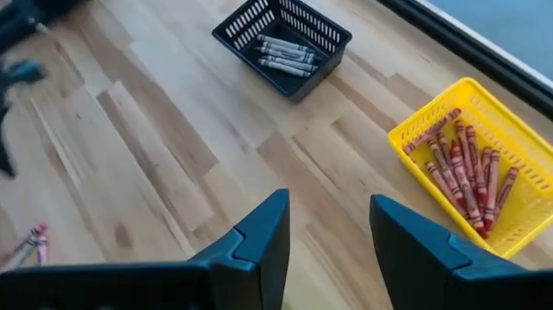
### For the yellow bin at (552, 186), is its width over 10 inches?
no

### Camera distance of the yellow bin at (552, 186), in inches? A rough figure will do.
12 inches

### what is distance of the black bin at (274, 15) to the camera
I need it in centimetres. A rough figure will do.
45 centimetres

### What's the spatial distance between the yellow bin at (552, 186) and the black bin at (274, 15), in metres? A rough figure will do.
0.40 metres

